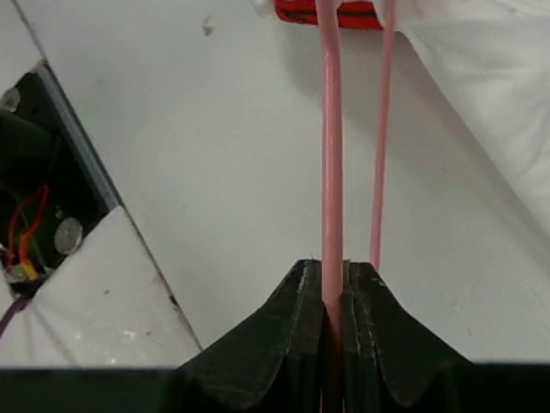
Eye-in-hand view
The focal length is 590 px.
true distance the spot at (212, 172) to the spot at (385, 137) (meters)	0.135
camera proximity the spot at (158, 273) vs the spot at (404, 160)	spot at (404, 160)
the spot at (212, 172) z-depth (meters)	0.430
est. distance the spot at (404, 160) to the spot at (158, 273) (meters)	0.196
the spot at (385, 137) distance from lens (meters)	0.356
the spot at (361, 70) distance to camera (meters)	0.377
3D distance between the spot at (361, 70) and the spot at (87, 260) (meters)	0.257
